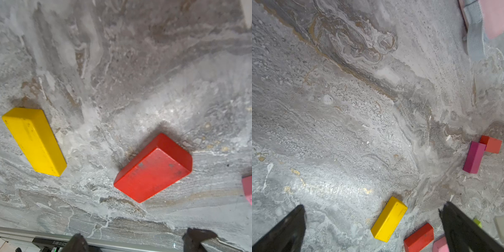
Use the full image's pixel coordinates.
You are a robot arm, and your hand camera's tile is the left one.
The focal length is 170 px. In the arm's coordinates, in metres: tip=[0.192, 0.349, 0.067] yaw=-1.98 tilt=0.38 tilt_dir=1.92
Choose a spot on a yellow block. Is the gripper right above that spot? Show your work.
Yellow block: at (34, 141)
Where the gripper would land: (151, 182)
Gap right in the picture ≈ -0.094 m
Gap up in the picture ≈ 0.016 m
Picture right, in the arm's axes = (cos(yaw), sin(yaw)) = (cos(-1.98), sin(-1.98)) = (-0.398, -0.917)
Picture up, in the arm's axes = (-sin(yaw), cos(yaw)) = (0.917, -0.398)
Move = gap right * picture right + gap up * picture up = -0.094 * (-0.398, -0.917) + 0.016 * (0.917, -0.398) = (0.052, 0.080) m
Target = tip + move = (0.192, 0.349) + (0.052, 0.080) = (0.244, 0.429) m
Distance to move = sqrt(0.052^2 + 0.080^2) = 0.095 m
Lined up (within 0.02 m)? 0.095 >= 0.02, so no
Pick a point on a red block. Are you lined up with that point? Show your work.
Red block: at (153, 167)
Where the gripper would land: (151, 182)
Gap right in the picture ≈ 0.000 m
Gap up in the picture ≈ 0.015 m
Picture right, in the arm's axes = (cos(yaw), sin(yaw)) = (cos(-1.98), sin(-1.98)) = (-0.398, -0.917)
Picture up, in the arm's axes = (-sin(yaw), cos(yaw)) = (0.917, -0.398)
Move = gap right * picture right + gap up * picture up = 0.000 * (-0.398, -0.917) + 0.015 * (0.917, -0.398) = (0.014, -0.006) m
Target = tip + move = (0.192, 0.349) + (0.014, -0.006) = (0.206, 0.343) m
Distance to move = sqrt(0.014^2 + (-0.006)^2) = 0.015 m
Lined up (within 0.02 m)? 0.015 < 0.02, so yes
